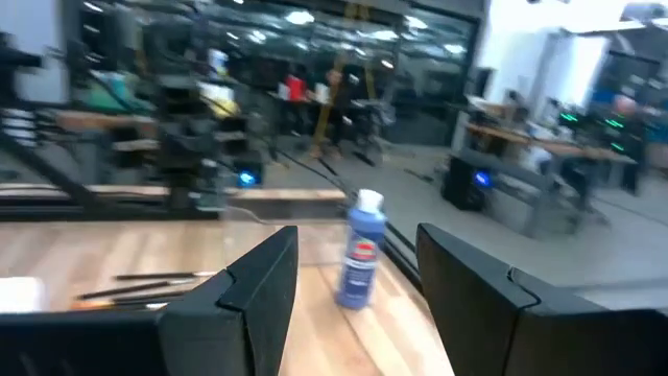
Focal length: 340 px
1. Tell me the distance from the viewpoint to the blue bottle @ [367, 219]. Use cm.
roughly 43.1 cm
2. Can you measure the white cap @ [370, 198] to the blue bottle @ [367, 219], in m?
roughly 0.027 m
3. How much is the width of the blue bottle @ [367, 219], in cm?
roughly 4.1 cm
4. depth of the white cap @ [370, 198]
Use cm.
roughly 43.4 cm
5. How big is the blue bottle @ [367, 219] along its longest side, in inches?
roughly 6.5 in
